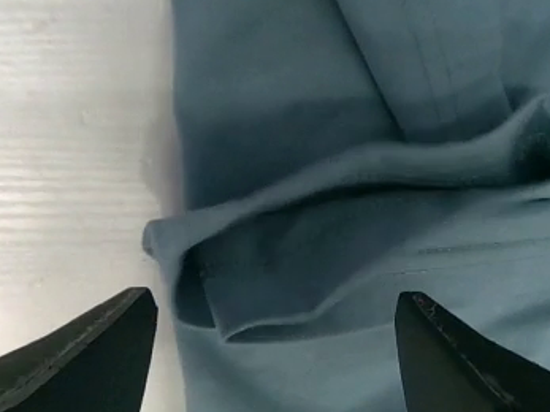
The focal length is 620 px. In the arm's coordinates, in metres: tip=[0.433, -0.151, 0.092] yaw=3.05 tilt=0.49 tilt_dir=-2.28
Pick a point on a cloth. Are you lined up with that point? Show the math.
Cloth: pixel (496, 80)
Going straight down, the gripper lands at: (237, 224)
Gap right in the image: about 0.084 m
Gap up in the image: about 0.038 m
Image right, in the arm's axes = (cos(yaw), sin(yaw)) = (cos(3.05), sin(3.05)) = (-0.996, 0.091)
Image up, in the arm's axes = (-sin(yaw), cos(yaw)) = (-0.091, -0.996)
Move = gap right * image right + gap up * image up = 0.084 * (-0.996, 0.091) + 0.038 * (-0.091, -0.996) = (-0.087, -0.030) m
Target = tip + move = (0.433, -0.151) + (-0.087, -0.030) = (0.346, -0.181) m
Length of the move = sqrt((-0.087)^2 + (-0.030)^2) = 0.092 m
Lined up (within 0.02 m)? 0.092 >= 0.02, so no
